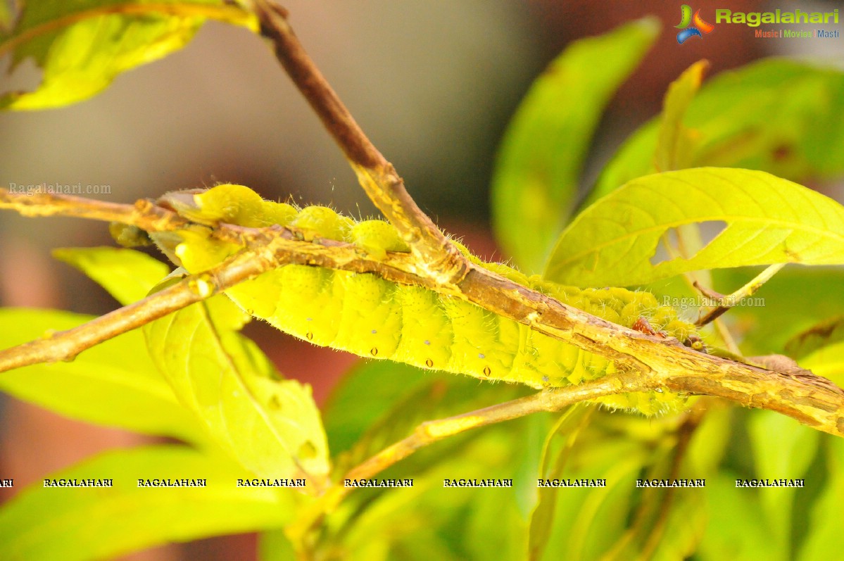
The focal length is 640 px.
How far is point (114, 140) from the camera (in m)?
0.097
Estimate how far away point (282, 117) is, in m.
0.101
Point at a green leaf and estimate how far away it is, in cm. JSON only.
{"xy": [558, 139], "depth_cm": 10.6}
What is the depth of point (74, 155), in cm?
9.6
